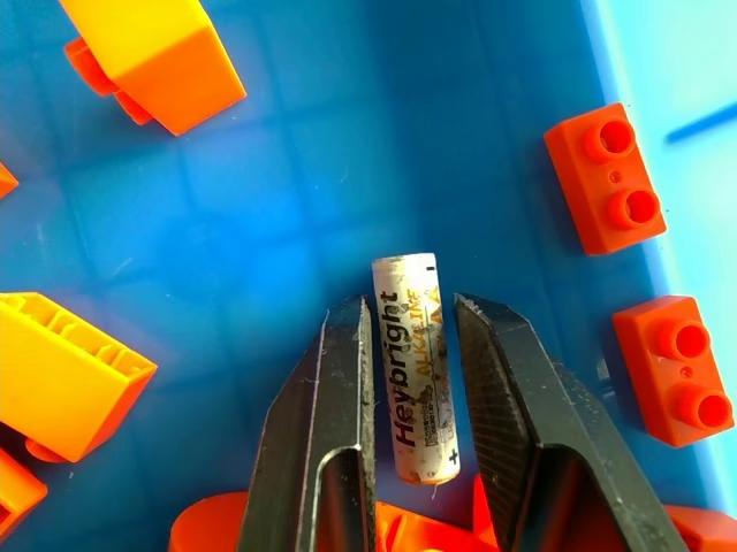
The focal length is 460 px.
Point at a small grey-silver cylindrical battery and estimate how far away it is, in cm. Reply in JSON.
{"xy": [417, 366], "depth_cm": 9.2}
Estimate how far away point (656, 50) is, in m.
0.10
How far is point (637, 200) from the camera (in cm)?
9.6
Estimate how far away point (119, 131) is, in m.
0.10
